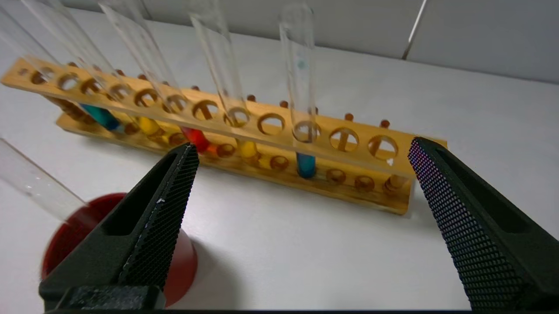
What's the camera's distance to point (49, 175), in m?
Somewhere near 0.185 m.
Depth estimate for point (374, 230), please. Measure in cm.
Estimated at 27.4 cm.
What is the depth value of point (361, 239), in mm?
I'd say 271 mm.
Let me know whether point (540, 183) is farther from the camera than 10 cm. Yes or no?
Yes.
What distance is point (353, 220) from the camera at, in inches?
About 11.0 in from the camera.
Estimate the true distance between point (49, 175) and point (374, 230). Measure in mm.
Around 264 mm.
